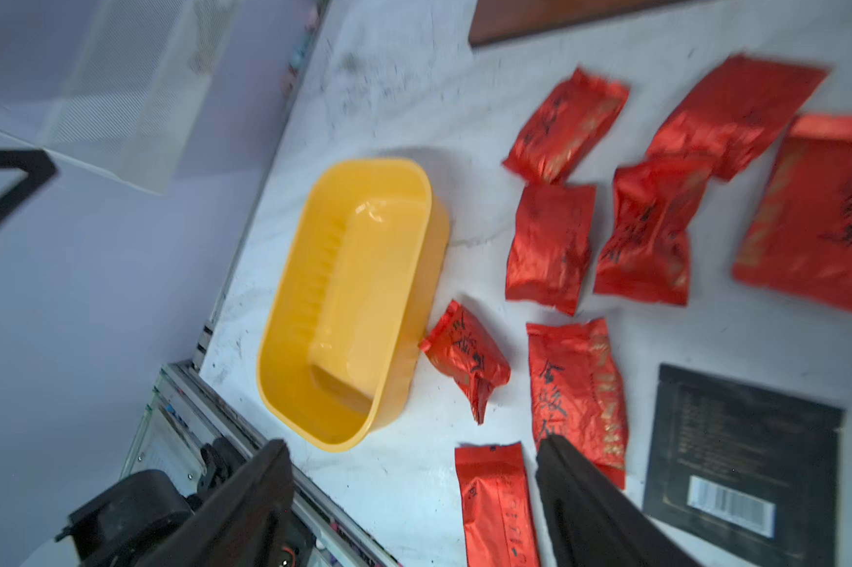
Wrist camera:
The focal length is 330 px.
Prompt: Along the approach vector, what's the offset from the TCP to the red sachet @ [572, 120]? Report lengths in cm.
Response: 22.8 cm in the pointing direction.

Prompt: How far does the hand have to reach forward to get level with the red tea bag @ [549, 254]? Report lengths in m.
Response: Roughly 0.166 m ahead of the tips.

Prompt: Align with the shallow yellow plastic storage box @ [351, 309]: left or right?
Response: Left, as far as I can tell.

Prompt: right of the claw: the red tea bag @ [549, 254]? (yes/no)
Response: yes

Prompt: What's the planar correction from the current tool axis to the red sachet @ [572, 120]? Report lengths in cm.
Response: The in-plane displacement from the gripper axis to the red sachet @ [572, 120] amounts to 12.9 cm to the right and 6.8 cm up.

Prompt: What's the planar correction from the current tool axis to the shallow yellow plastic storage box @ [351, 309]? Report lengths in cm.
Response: In the gripper frame, pointing the fingers straight at the shallow yellow plastic storage box @ [351, 309] calls for a shift of 7.1 cm to the left and 11.8 cm down.

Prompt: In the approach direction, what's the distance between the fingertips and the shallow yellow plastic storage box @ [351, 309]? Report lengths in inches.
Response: The shallow yellow plastic storage box @ [351, 309]: 9.9 in.

